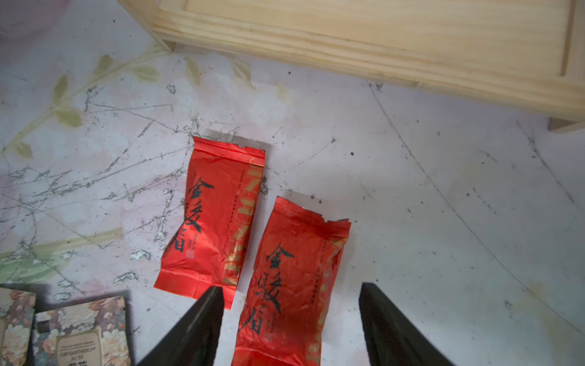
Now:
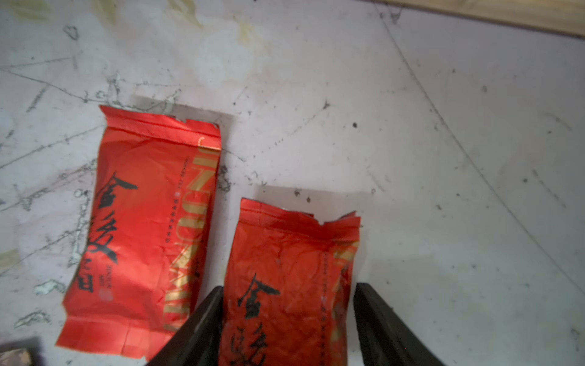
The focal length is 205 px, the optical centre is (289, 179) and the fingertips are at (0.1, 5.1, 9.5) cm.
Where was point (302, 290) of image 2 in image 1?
[308, 257]
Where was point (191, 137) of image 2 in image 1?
[246, 157]
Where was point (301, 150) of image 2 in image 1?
[316, 168]
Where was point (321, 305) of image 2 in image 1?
[318, 268]
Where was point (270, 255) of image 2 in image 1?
[290, 234]
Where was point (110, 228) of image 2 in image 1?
[198, 211]
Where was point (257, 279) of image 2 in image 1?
[280, 246]
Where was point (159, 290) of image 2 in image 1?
[223, 253]
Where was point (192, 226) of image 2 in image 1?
[246, 213]
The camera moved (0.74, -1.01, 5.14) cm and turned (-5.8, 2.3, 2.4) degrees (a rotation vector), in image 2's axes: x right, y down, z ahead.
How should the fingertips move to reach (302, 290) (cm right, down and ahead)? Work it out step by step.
In image 1: (308, 257)
Lens distortion: small
With the camera's turn undone = (308, 257) rotated by (5.8, -2.3, -2.4) degrees = (302, 233)
Disparity in y = 233 − 290 = -57 px
Pixels from centre = 233 − 179 = 54 px
Depth = (focal length × move down − pixels from centre × move ahead) / disparity = (205 × (-1.01) − 54 × 5.14) / (-57) = (-207.05 − 277.56) / (-57) = -484.61 / (-57) = 8.5 cm
Right of the camera ≈ 0.6 cm
Down from the camera ≈ 4.3 cm
From the fingertips = (right, down, depth) − fingertips = (0.6, 4.3, 8.5) − (0.1, 5.1, 9.5) = (0.5, -0.8, -1.0) cm
Between the fingers? maybe
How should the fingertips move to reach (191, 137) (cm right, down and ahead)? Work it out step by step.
In image 1: (246, 157)
Lens distortion: small
With the camera's turn undone = (246, 157) rotated by (5.8, -2.3, -2.4) degrees = (235, 137)
Disparity in x = 235 − 191 = 44 px
Pixels from centre = 235 − 289 = -54 px
Depth = (focal length × move right − pixels from centre × move ahead) / disparity = (205 × 0.74 − (-54) × 5.14) / 44 = (151.7 − (-277.56)) / 44 = 429.26 / 44 = 9.8 cm
Right of the camera = (x − centre x) × depth / focal length = (191 − 289) × 9.8 / 205 = -4.7 cm
Down from the camera = (y − centre y) × depth / focal length = (137 − 179) × 9.8 / 205 = -2.0 cm
From the fingertips = (right, down, depth) − fingertips = (-4.7, -2.0, 9.8) − (0.1, 5.1, 9.5) = (-4.8, -7.1, 0.3) cm
Between the fingers? no
